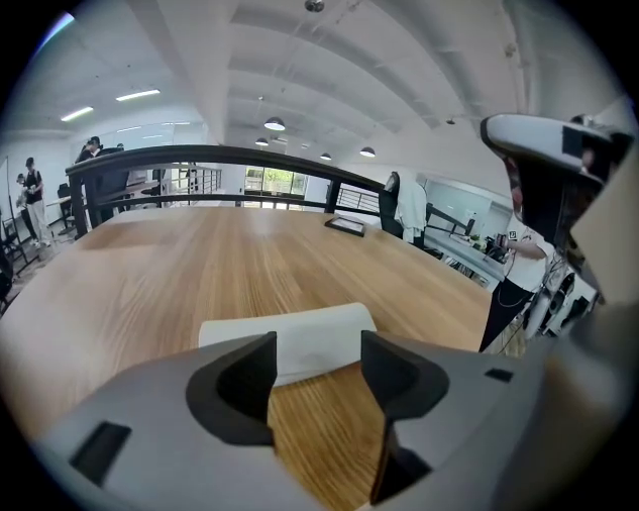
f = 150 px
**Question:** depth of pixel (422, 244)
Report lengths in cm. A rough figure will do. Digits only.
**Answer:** 102

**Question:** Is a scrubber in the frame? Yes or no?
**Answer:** No.

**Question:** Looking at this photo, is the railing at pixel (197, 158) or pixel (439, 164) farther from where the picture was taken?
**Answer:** pixel (439, 164)

